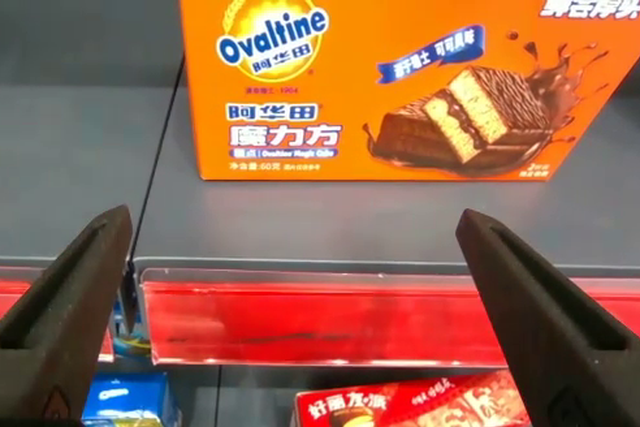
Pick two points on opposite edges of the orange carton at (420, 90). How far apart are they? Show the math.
True size ≈ 18.0 cm
Endpoints: (190, 90), (613, 90)
Size in the image = 613 - 190 = 423 px
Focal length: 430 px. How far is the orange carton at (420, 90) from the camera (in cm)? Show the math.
Depth = focal length * true size / size in the image = 430 * 18.0 / 423 = 18.3 cm
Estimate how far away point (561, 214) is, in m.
0.21
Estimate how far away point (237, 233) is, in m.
0.20
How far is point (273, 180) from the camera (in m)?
0.22
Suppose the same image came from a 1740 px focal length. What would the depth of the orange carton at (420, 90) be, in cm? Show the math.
Depth = focal length * true size / size in the image = 1740 * 18.0 / 423 = 74.0 cm
